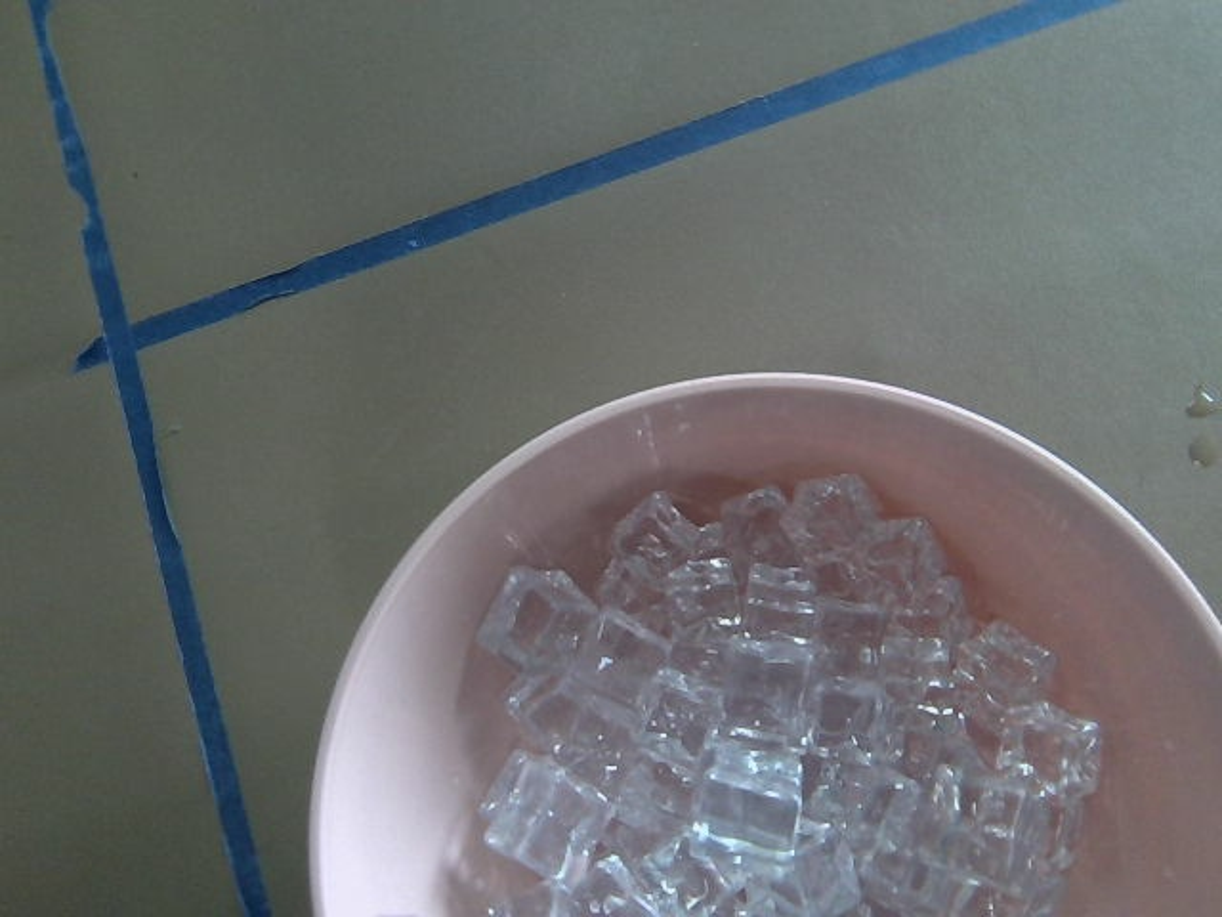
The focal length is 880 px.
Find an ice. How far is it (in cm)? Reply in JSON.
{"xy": [537, 619], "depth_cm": 24.8}
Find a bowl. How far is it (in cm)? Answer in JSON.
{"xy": [1051, 558], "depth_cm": 20.6}
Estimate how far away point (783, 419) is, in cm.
20.5
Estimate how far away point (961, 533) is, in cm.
23.1
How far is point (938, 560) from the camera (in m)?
0.241
